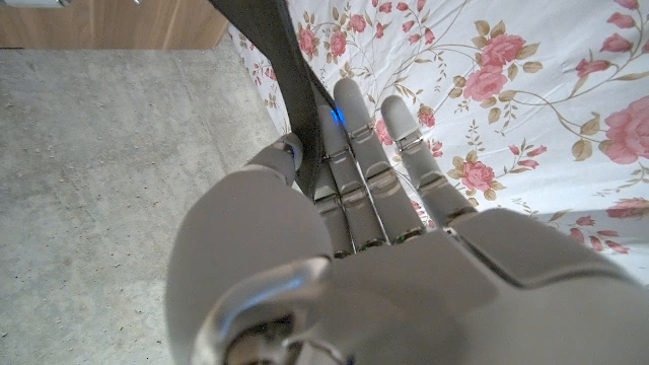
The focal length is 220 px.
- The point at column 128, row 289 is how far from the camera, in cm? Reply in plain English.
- The estimated depth of the point at column 128, row 289 from the camera is 57 cm.
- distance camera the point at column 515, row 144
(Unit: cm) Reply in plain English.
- The point at column 515, row 144 lies at roughly 37 cm from the camera.
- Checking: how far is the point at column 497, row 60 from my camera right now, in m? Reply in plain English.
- Looking through the camera, the point at column 497, row 60 is about 0.36 m away.
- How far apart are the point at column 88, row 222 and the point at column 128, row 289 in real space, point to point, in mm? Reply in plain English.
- Between the point at column 88, row 222 and the point at column 128, row 289, the distance is 178 mm.
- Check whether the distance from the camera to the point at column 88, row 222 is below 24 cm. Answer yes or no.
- no
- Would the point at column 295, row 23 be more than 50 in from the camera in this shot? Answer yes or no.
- no
